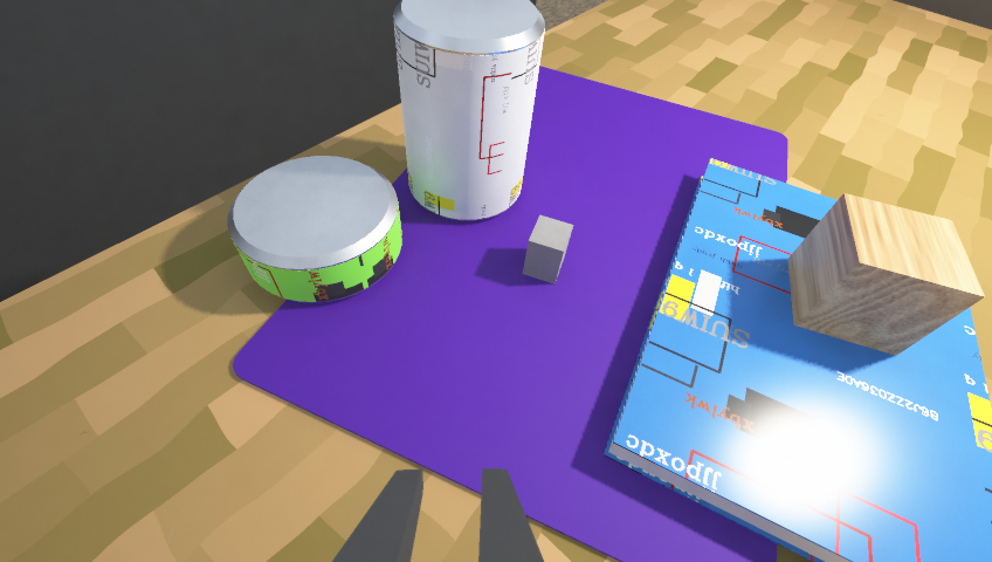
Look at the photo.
Tell the distance of the fingers tips to the block at column 546, row 248. 15.4 cm
What direction, left or right, puts the gripper in line with the block at column 880, row 275? Right
tool tip to the book at column 803, row 399, distance please 18.1 cm
Find: distance between gripper tips and point column 466, row 234. 18.9 cm
Per the end effector's camera, does it need to go up or down to point at the can at column 467, row 101? Up
Is the can at column 317, row 228 left or right of the gripper, and by how much? Left by 7.7 cm
Robot: what's my move to point column 304, row 228 in my own frame, on all axes? Left by 8.3 cm, then up by 3.7 cm, then forward by 13.5 cm
